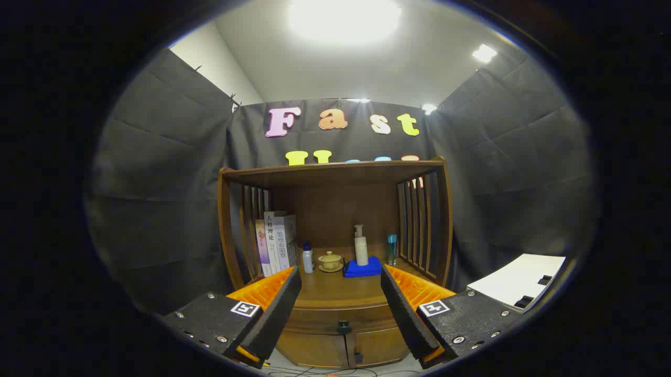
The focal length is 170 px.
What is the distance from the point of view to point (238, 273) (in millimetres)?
323

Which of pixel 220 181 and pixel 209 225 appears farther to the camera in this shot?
pixel 209 225

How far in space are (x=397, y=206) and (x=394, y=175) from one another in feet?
0.836

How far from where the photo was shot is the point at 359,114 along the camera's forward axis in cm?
130.2

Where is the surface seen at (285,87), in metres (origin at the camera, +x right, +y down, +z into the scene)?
(-0.940, -2.174, 2.320)

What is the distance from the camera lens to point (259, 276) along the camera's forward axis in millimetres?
453

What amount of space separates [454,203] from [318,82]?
9.156 ft

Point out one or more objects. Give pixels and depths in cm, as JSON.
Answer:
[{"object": "teal bottle", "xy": [391, 248], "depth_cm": 57.9}, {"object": "pump bottle", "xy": [361, 246], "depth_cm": 58.5}, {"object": "lidded cup", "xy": [331, 261], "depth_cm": 54.0}, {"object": "blue cloth", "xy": [363, 269], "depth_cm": 52.0}, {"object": "small white bottle", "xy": [307, 257], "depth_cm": 54.0}]

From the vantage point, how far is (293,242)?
1.952 ft

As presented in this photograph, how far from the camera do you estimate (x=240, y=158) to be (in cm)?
103.1

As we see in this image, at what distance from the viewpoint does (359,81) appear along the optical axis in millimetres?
2193

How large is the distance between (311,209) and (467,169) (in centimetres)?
108.9

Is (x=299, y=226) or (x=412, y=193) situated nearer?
(x=412, y=193)

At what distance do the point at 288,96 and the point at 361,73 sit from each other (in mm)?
1407

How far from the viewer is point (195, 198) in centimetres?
70.8

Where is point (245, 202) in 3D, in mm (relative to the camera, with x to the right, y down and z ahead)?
(-277, 25, 450)

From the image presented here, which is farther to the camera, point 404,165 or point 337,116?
point 337,116

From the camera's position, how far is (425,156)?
1286mm
